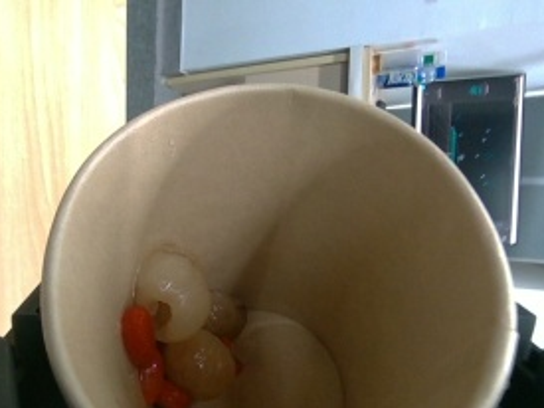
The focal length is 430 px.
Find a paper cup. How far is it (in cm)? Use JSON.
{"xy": [321, 212], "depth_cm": 11.3}
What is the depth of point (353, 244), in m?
0.109
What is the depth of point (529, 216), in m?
1.713
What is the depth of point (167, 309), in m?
0.108
